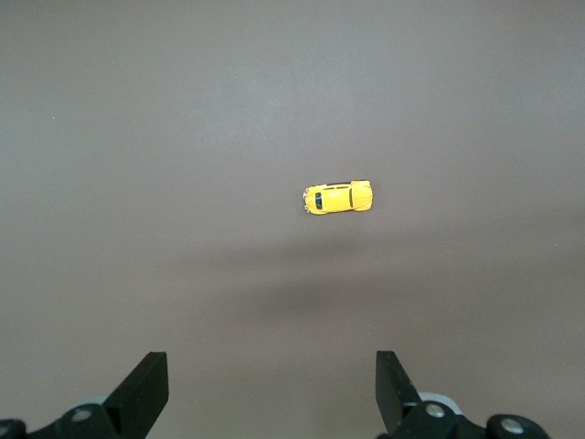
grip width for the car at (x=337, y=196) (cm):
4
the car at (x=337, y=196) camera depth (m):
0.55
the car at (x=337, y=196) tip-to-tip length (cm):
11
